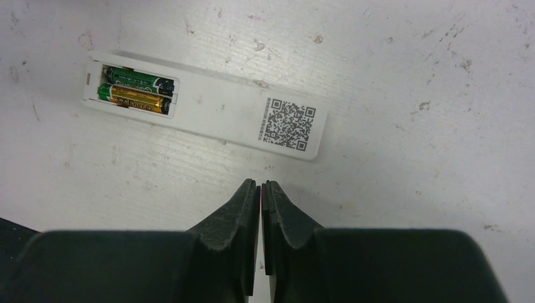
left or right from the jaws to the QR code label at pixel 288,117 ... right
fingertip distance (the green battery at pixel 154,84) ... 86 millimeters
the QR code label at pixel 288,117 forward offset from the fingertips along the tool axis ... 34 millimeters
